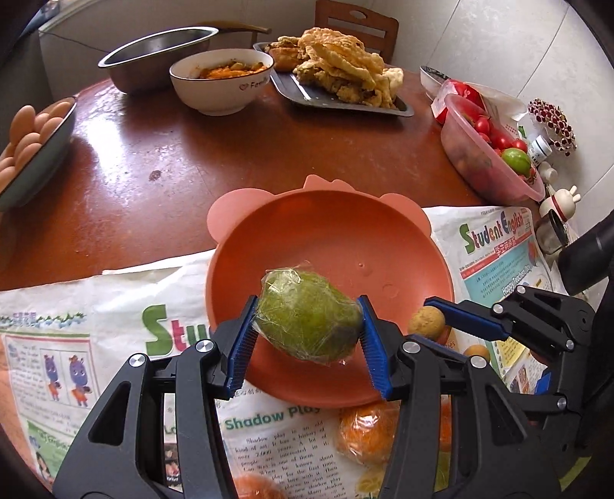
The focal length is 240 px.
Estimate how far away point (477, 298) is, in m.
0.177
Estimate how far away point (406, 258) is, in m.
0.165
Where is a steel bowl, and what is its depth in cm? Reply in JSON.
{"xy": [139, 75], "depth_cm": 18.0}
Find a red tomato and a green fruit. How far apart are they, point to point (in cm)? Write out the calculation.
Red tomato: at (482, 125), depth ≈ 26.1 cm
Green fruit: at (307, 319), depth ≈ 8.7 cm
Difference across the image ≈ 35.4 cm
Depth difference = 26.1 − 8.7 = 17.4 cm
Distance = √(difference across the image² + depth difference²) = √(35.4² + 17.4²) = 39.4 cm
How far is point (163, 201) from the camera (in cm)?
16.0
